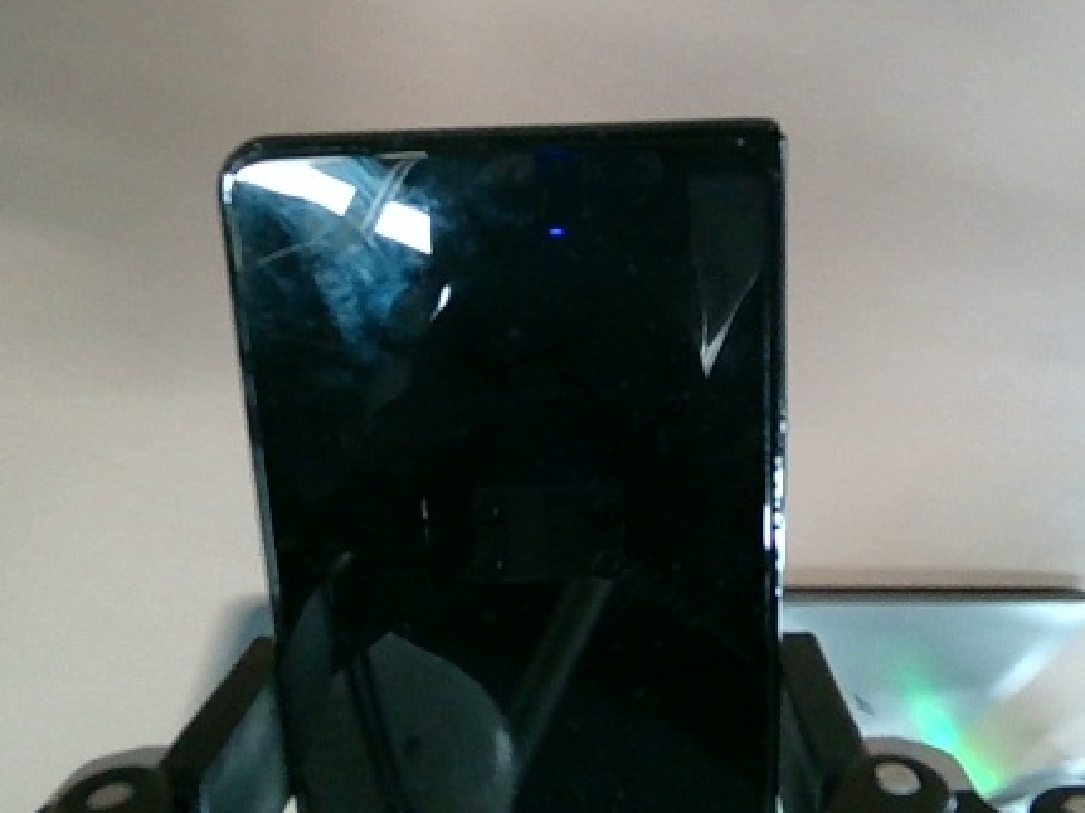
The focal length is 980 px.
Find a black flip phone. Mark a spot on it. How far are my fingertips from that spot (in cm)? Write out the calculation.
Where the fingertips would meet: at (538, 666), depth ≈ 16.4 cm
Black flip phone: at (509, 330), depth ≈ 12.8 cm
Forward = object depth - fingertip depth = 12.8 - 16.4 = -3.6 cm
Right of the fingertips ≈ -0.1 cm
Down from the fingertips ≈ -5.8 cm
Straight-line distance = √(forward² + right² + down²) = √((-3.6)² + (-0.1)² + (-5.8)²) = 6.8 cm
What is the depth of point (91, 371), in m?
0.288
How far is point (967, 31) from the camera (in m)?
0.313
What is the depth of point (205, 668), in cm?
40.0
